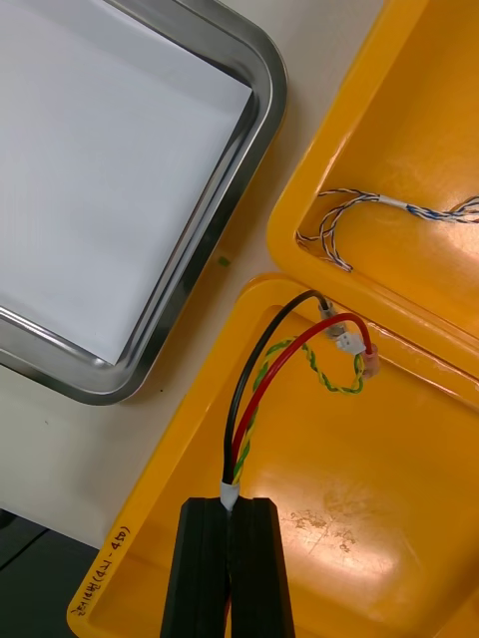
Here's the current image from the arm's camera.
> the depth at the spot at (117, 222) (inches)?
10.6 inches
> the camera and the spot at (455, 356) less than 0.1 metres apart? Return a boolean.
false
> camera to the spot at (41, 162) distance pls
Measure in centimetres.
25.9 centimetres
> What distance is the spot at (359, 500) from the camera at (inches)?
12.8 inches
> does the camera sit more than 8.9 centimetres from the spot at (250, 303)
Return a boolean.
true
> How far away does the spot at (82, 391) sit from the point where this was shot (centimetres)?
27.3 centimetres
